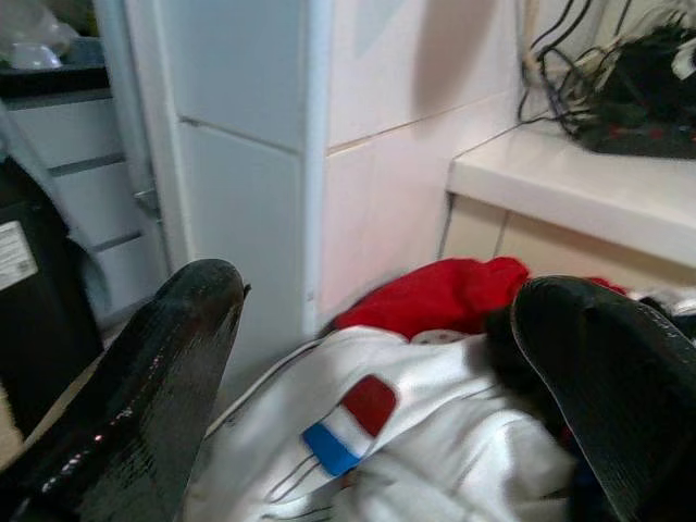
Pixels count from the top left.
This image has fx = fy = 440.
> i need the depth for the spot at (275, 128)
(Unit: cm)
27.3
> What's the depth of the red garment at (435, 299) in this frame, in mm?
316
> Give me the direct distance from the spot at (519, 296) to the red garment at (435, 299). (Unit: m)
0.219
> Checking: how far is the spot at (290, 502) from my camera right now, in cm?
21.8
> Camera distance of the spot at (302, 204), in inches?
11.3
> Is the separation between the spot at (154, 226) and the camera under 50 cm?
yes
